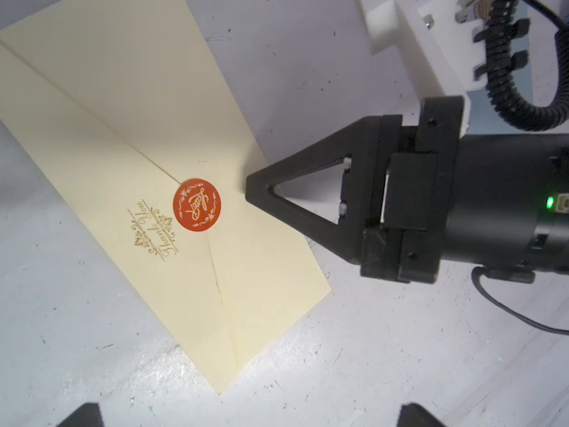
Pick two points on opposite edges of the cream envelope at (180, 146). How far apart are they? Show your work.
True span ≈ 10.9 cm
Endpoints: (84, 223), (235, 103)
Span in pixels = √((235 - 84)² + (223 - 103)²) = 193 px
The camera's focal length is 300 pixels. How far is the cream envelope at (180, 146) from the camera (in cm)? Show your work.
Depth = focal length · true span / span in pixels = 300 · 10.9 / 193 = 16.9 cm
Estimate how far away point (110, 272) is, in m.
0.175
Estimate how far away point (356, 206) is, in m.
0.146
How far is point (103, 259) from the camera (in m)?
0.173
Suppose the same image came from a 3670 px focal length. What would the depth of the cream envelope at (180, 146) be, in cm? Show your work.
Depth = focal length · true span / span in pixels = 3670 · 10.9 / 193 = 207.3 cm
